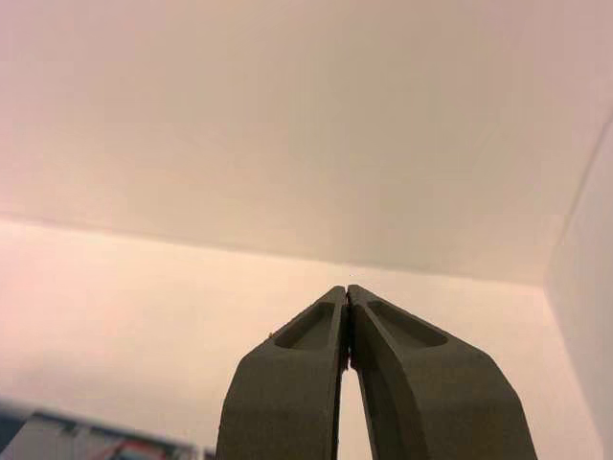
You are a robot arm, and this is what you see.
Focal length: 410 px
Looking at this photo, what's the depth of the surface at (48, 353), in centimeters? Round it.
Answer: 55
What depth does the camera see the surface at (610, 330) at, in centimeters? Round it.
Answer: 46
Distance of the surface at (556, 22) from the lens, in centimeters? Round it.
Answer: 44
